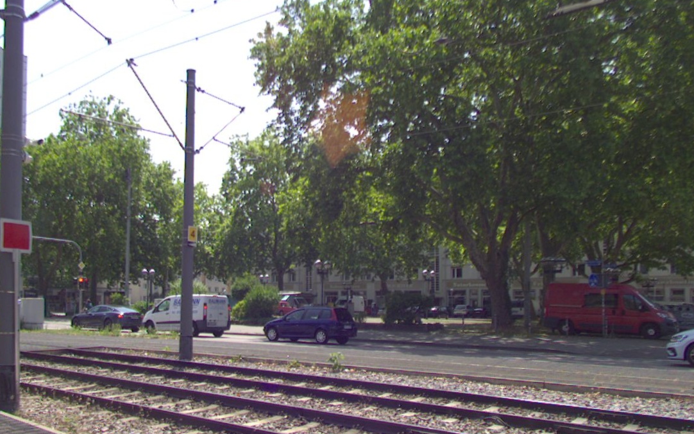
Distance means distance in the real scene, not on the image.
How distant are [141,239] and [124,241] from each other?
8951 millimetres

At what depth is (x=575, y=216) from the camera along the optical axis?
1279 inches

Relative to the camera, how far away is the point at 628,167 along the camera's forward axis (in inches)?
1356

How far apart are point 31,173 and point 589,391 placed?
52015mm

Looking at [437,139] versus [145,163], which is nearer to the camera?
[437,139]

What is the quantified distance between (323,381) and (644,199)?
28.3 metres

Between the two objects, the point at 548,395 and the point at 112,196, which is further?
the point at 112,196

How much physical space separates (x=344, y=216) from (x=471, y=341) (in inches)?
636

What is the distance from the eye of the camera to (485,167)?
27741mm

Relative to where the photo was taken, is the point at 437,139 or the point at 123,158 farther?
the point at 123,158

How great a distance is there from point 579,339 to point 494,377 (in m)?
16.4

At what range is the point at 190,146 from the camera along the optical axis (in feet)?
55.8

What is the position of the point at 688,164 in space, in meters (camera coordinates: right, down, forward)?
(19.29, -2.79, 40.01)

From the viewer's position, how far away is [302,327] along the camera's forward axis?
81.5ft

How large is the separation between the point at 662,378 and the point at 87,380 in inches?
427

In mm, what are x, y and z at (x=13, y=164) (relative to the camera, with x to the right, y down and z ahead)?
(-28458, -4532, 52105)

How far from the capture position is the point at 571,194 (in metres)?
26.3

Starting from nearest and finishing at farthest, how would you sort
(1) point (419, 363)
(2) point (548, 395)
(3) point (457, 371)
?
(2) point (548, 395)
(3) point (457, 371)
(1) point (419, 363)

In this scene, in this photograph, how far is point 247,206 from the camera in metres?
75.3

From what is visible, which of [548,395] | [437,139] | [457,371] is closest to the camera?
[548,395]

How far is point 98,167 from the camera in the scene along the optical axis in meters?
54.4

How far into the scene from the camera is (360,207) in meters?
42.3

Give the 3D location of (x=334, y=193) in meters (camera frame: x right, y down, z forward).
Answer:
(-0.75, -1.20, 34.45)
